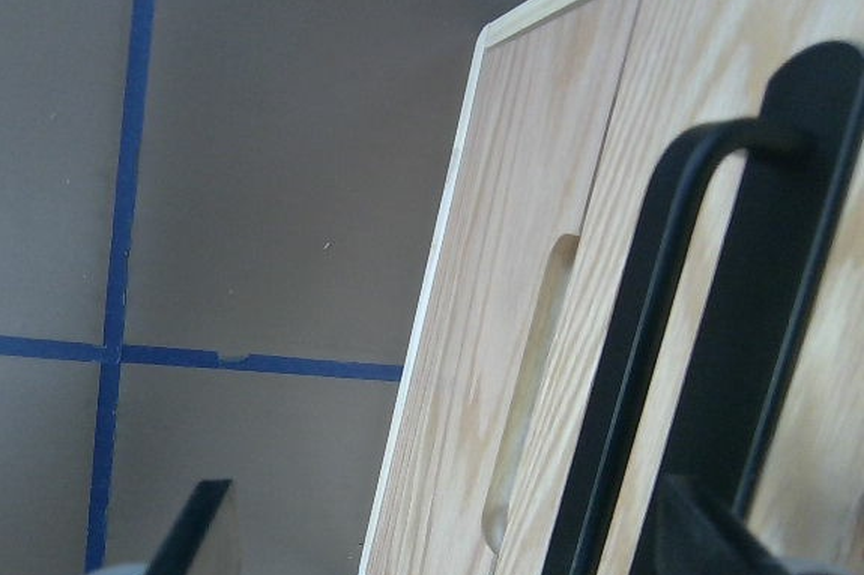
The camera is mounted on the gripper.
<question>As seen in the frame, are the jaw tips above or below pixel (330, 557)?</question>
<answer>Above</answer>
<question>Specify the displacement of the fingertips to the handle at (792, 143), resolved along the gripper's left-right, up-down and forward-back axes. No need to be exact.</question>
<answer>Right by 72 mm; up by 79 mm; forward by 7 mm</answer>
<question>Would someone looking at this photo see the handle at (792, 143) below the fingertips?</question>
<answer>No</answer>
